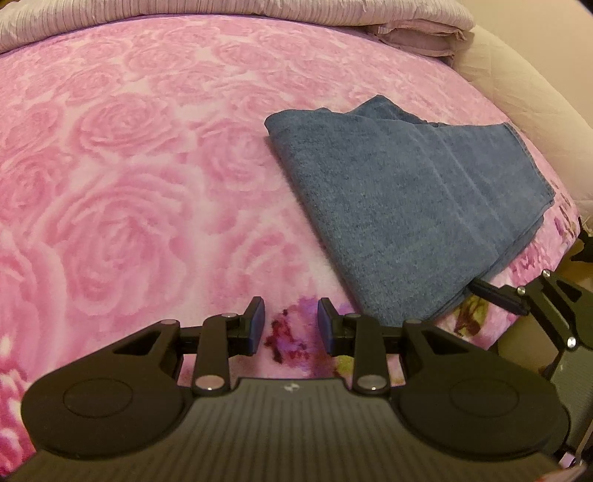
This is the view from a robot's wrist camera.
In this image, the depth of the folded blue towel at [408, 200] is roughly 23 cm.
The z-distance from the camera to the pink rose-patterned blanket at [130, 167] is 20 cm.
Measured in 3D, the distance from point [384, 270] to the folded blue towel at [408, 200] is 8 cm.
